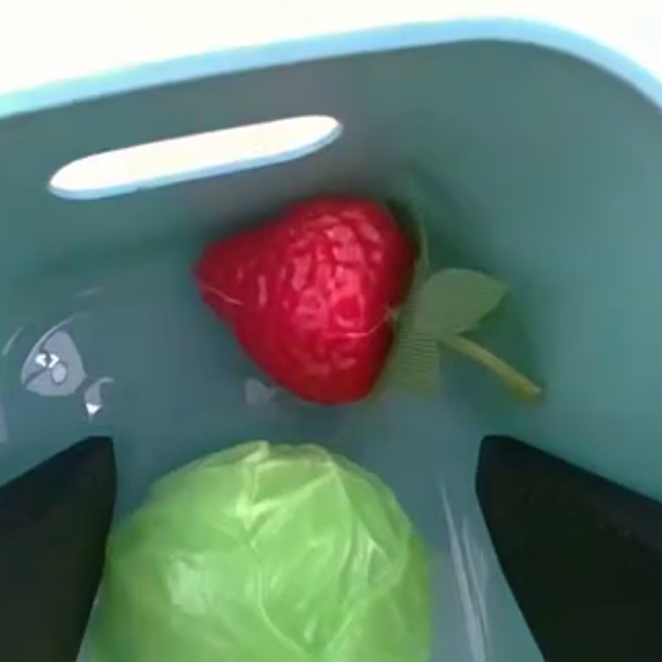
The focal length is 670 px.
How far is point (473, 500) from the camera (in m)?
0.123
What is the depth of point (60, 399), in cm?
11.5
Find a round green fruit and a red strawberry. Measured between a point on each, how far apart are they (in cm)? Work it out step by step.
Round green fruit: pixel (258, 576), depth ~ 8.4 cm
Red strawberry: pixel (311, 290), depth ~ 9.8 cm
Offset in the image plane ~ 3.8 cm
Depth offset = 9.8 - 8.4 = 1.4 cm
Distance = sqrt(offset in the image plane**2 + depth offset**2) = sqrt(3.8**2 + 1.4**2) = 4.0 cm
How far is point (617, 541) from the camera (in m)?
0.074
